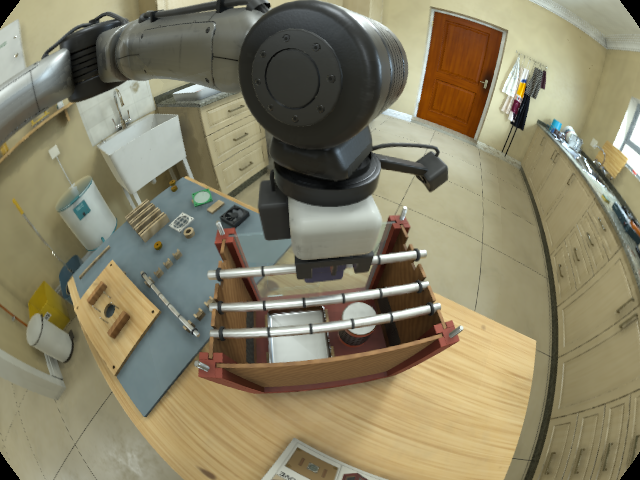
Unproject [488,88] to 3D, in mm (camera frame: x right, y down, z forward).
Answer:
(2689, -2418, 2430)

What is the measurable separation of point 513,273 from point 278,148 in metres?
2.13

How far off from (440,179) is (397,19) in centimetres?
414.1

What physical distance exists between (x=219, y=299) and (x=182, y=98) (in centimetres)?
176.9

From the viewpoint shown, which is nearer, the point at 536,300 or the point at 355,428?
the point at 355,428

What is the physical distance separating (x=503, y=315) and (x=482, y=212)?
1.13m

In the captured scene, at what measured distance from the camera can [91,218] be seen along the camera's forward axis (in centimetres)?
102.5

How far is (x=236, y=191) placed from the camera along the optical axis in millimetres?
1946

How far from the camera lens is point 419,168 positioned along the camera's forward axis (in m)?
0.17

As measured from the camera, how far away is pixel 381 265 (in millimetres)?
347

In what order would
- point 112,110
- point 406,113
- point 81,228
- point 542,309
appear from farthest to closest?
point 406,113 > point 542,309 > point 112,110 > point 81,228

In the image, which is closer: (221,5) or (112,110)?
(221,5)

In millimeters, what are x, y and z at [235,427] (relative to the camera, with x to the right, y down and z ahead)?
(-141, 313, 279)

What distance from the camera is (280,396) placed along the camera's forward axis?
32.4 centimetres

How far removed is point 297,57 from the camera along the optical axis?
69mm

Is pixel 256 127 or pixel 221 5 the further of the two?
pixel 256 127

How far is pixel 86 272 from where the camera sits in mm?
437

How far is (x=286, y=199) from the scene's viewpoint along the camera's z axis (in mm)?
150

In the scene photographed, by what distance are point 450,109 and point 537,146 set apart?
63.13 inches

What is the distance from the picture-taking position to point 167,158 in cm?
131.7

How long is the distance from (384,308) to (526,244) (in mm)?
2332

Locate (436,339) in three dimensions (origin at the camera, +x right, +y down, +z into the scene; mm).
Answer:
(114, 97, 192)

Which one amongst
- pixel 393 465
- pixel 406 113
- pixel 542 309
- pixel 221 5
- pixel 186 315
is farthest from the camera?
pixel 406 113
